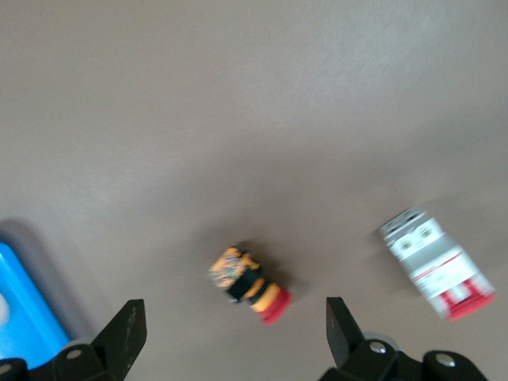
The gripper's vertical error to the white breaker near (435, 262), expressed in its own frame, is 3 mm up.
Measured sideways from the fingers, the position of the orange-black-red push button near (247, 284) is 4 mm to the right.
I need to move sideways to line up with the white breaker near (435, 262), and the move is 139 mm to the right.
Ignoring sideways offset, the white breaker near (435, 262) is ahead of the fingertips along the approach axis by 53 mm.
In the pointing direction, the distance still to close between the jaws and the orange-black-red push button near (247, 284) is 114 mm.
